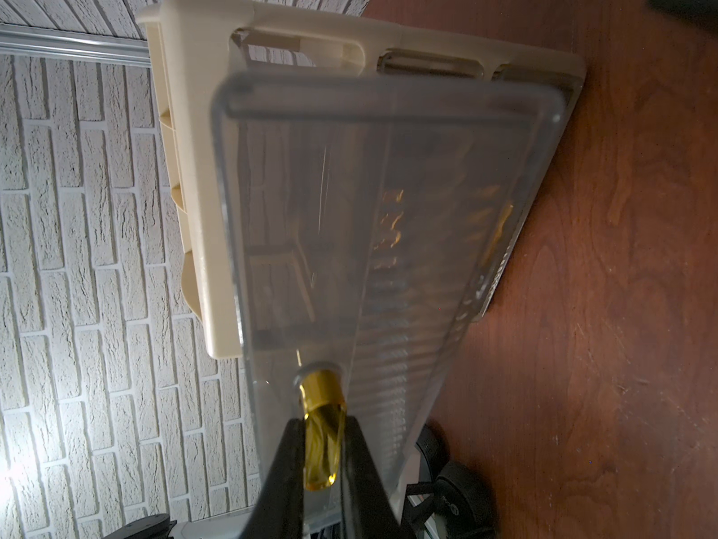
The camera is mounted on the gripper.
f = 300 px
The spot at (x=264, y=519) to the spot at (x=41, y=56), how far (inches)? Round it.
31 inches
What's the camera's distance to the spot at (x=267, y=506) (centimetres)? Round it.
6 centimetres
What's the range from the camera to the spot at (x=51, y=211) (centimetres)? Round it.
51 centimetres
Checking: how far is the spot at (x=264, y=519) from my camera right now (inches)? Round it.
2 inches
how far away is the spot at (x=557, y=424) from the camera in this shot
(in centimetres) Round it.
25 centimetres
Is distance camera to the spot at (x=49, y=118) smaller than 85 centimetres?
yes
